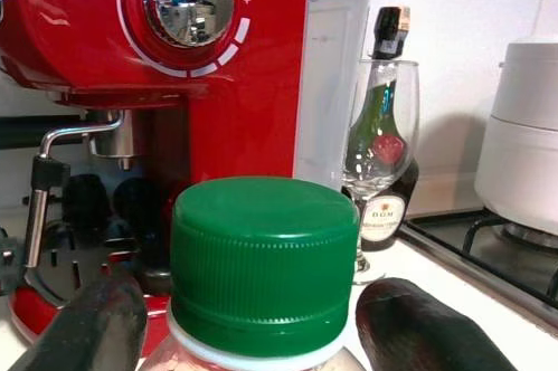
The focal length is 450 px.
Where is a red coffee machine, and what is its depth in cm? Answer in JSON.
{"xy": [159, 76], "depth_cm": 24.5}
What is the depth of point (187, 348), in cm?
8.0
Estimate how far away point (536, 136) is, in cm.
41.4
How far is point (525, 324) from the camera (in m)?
0.360
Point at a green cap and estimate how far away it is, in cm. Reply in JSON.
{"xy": [261, 269], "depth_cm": 6.4}
